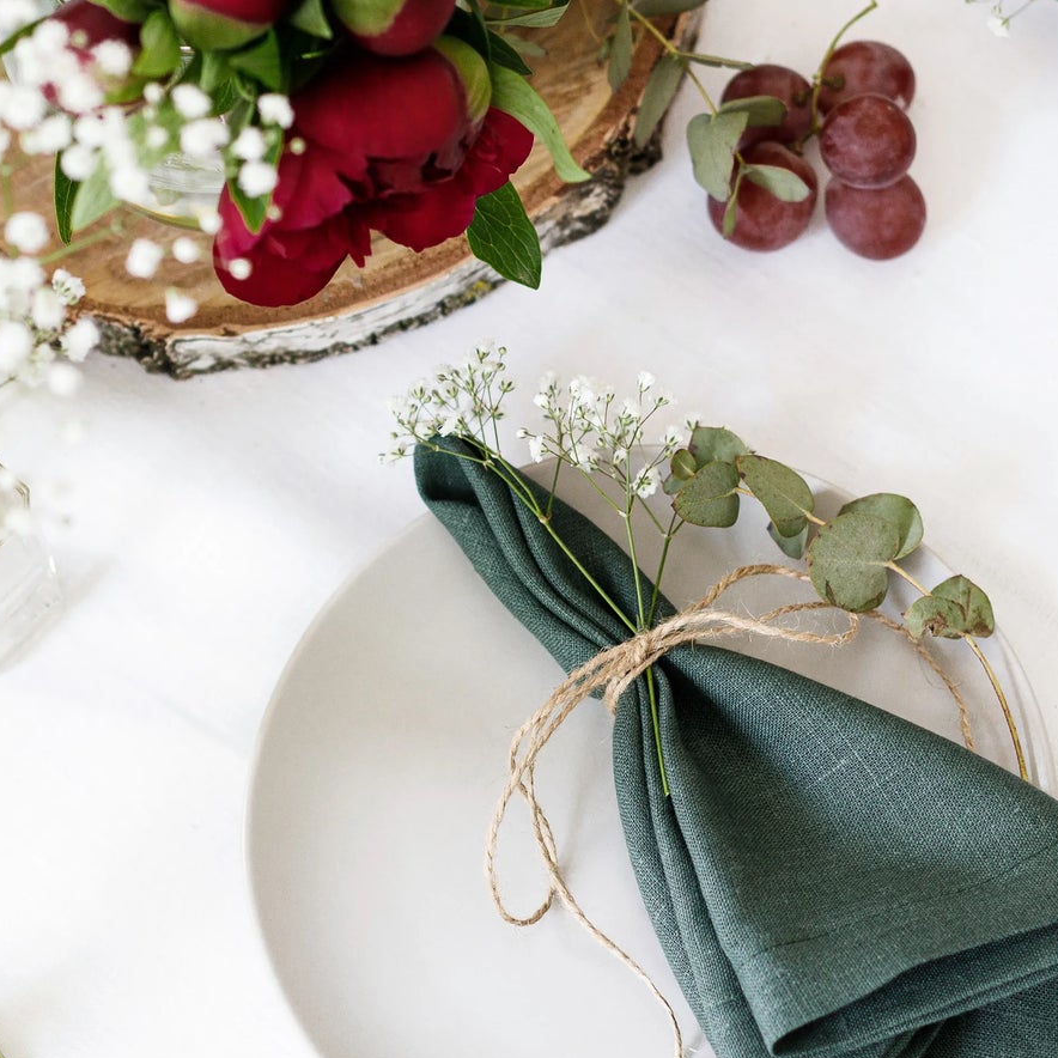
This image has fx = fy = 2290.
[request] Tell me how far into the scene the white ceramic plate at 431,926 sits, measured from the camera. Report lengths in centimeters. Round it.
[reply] 61cm
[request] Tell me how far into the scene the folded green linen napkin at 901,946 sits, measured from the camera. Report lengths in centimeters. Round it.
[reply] 56cm
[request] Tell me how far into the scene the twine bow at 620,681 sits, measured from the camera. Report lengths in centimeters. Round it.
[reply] 60cm
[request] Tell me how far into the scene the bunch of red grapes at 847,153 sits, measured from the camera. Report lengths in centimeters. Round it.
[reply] 63cm
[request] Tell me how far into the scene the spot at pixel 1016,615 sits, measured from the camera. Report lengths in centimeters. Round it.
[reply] 65cm
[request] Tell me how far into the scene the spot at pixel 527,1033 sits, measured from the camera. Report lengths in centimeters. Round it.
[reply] 61cm
